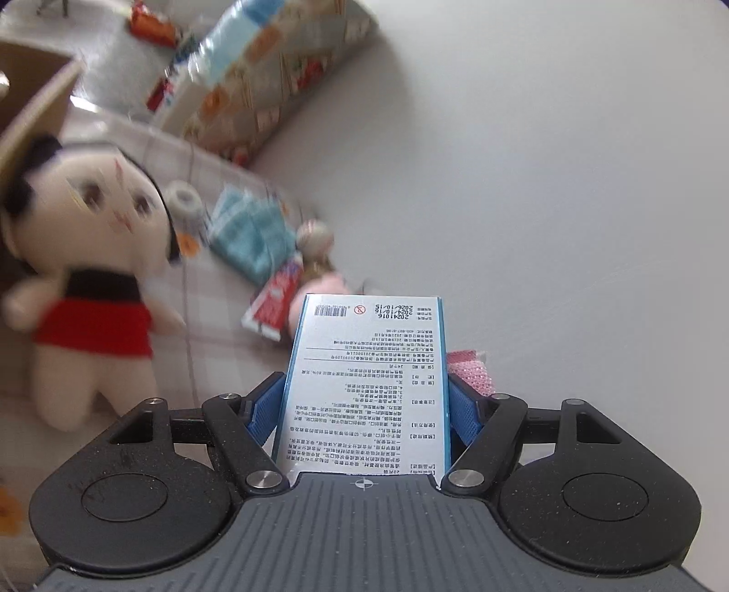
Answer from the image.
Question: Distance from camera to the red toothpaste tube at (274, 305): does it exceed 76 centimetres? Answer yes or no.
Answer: no

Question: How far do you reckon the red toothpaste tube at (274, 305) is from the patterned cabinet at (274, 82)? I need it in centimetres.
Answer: around 51.7 centimetres

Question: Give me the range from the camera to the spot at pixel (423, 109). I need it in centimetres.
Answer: around 49.8 centimetres

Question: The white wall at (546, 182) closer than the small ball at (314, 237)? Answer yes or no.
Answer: yes

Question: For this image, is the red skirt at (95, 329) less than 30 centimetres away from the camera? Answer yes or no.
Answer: yes

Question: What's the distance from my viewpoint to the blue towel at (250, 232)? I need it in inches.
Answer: around 16.1 inches

